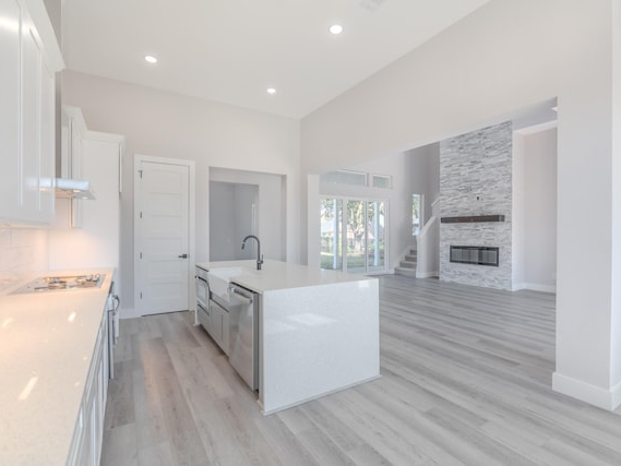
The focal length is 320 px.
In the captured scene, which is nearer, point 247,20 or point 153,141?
point 247,20

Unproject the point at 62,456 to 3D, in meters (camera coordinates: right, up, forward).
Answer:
(-0.47, -0.43, 0.61)

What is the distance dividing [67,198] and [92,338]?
2519 millimetres

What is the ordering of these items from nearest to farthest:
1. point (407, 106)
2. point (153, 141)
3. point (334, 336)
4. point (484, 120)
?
point (334, 336)
point (484, 120)
point (407, 106)
point (153, 141)

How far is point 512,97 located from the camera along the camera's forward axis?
9.19 ft

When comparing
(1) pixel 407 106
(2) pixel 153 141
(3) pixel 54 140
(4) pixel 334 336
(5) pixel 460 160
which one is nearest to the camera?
(3) pixel 54 140

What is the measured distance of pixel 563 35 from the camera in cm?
247

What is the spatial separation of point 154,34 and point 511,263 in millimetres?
7279

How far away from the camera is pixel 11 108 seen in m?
1.21

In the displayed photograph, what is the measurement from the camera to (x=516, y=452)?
72.3 inches

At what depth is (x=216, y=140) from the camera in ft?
17.4

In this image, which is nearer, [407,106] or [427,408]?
[427,408]

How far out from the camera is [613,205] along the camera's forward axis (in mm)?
2272

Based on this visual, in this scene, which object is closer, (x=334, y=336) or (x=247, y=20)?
(x=334, y=336)

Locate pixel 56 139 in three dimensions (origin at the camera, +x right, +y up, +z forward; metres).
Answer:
(-1.81, 0.67, 2.26)

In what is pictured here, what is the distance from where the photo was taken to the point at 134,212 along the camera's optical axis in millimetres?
4612

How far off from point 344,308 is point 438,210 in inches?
309

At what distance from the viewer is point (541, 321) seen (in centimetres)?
442

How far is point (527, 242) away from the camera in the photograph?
6.88 meters

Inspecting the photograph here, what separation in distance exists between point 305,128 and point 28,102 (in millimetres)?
4991

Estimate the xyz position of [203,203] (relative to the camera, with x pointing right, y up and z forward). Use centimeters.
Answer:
(-176, 48, 522)

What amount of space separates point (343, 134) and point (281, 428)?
4.20 m

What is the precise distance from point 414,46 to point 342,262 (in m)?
5.75
